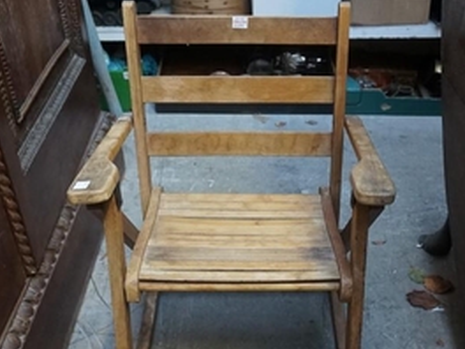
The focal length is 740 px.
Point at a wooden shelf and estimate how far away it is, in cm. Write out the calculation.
Location: (354, 32)
Edge pixels: (97, 32), (439, 29)
Apparent size = sqrt((439 - 97)^2 + (32 - 29)^2) = 342 px
Real size ≈ 128.6 cm
Distance = focal length * real size / apparent size = 740 * 128.6 / 342 = 278.3 cm
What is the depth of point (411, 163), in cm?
242.9
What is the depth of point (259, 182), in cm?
231.7
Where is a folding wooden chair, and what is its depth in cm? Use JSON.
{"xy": [235, 224], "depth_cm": 146.2}
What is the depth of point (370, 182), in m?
1.205
